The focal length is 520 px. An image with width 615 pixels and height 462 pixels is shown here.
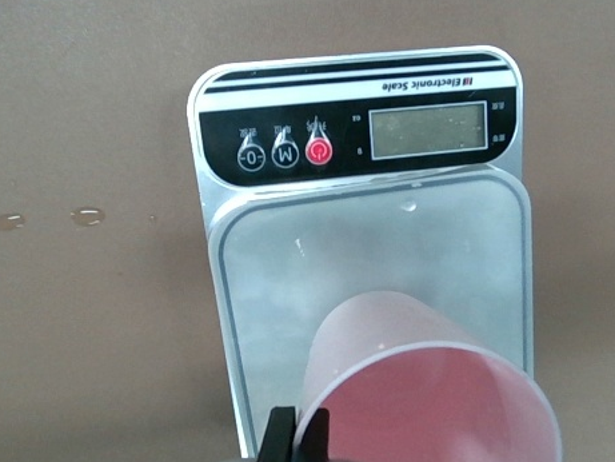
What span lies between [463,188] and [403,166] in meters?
0.028

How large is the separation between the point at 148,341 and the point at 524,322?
18.3 cm

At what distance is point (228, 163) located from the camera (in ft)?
0.732

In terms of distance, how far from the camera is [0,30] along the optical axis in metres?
0.221

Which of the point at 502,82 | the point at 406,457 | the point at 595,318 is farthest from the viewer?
the point at 595,318

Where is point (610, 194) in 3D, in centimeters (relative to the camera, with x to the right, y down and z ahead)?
(16.1, -2.0, 26.7)

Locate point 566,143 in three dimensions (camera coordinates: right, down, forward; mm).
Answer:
(132, -45, 258)

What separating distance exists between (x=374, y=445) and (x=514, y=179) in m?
0.126

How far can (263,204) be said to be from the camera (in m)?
0.219

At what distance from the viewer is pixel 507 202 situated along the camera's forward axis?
223 mm

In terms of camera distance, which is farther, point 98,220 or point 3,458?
point 3,458

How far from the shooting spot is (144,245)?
0.248 m

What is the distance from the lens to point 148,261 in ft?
0.820

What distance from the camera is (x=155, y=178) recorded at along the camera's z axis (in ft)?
0.793

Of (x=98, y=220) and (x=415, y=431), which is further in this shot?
(x=98, y=220)

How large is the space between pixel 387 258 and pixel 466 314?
1.83 inches

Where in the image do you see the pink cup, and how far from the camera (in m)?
[434, 419], 0.200 m

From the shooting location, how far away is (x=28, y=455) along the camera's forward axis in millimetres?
266
